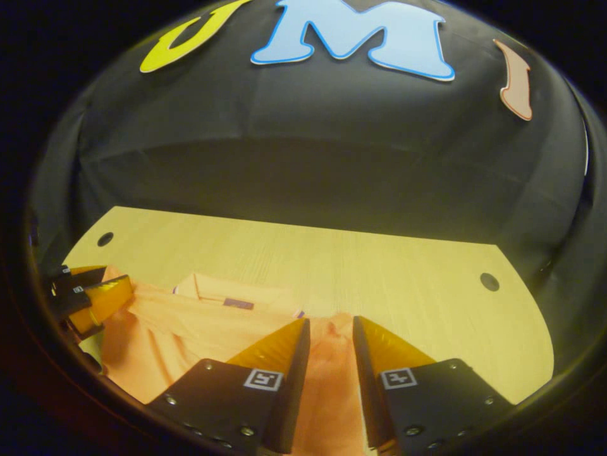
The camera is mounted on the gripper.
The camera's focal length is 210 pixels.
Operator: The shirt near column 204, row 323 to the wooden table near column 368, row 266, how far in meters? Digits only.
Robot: 0.256
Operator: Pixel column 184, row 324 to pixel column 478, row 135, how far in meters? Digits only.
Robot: 0.585
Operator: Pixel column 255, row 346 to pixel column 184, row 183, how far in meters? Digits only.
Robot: 0.403
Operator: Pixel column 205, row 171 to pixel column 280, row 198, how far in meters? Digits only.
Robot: 0.169
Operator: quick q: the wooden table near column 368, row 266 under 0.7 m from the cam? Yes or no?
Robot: Yes.
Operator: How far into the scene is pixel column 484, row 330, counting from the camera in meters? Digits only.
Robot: 0.169
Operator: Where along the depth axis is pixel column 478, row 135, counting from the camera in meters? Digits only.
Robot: 0.234
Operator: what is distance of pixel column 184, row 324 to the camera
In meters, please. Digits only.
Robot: 0.187
